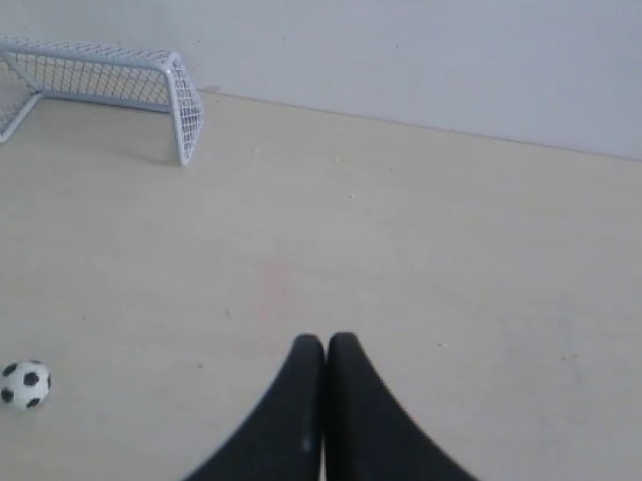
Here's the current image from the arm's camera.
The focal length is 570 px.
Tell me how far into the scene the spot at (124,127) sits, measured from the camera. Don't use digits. sixty-five centimetres
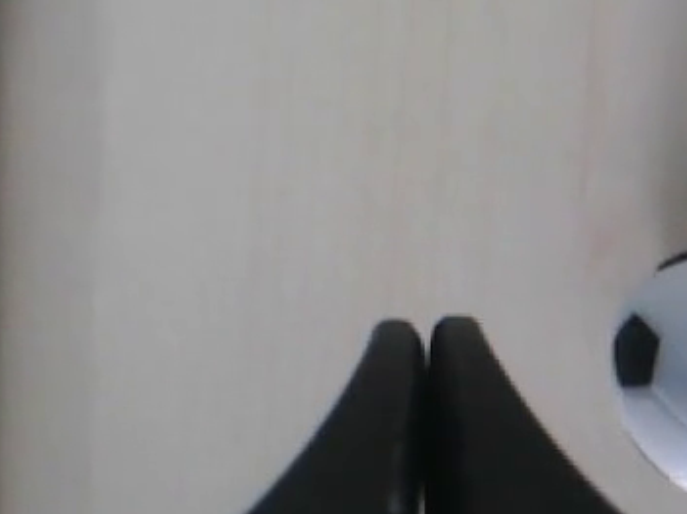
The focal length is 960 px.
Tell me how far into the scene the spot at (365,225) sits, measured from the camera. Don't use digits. sixteen centimetres
